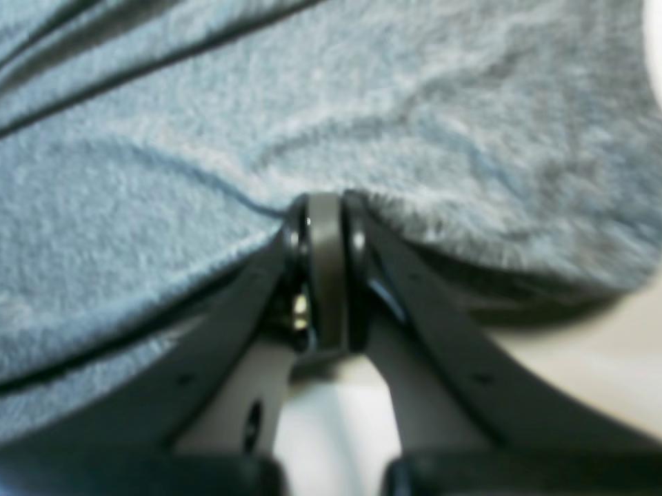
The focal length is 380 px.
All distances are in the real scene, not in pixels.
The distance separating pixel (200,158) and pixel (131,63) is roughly 7.9 cm.
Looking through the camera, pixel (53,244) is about 23.5 cm away.
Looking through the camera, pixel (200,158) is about 21.5 cm away.
